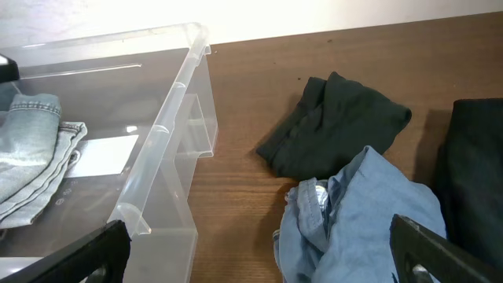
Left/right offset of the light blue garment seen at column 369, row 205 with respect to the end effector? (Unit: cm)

Right 8.9 cm.

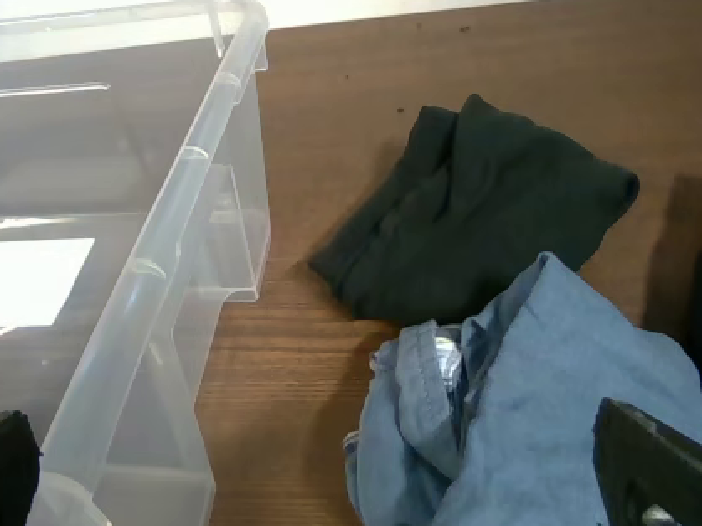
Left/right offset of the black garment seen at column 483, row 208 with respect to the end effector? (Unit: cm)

Right 9.3 cm.

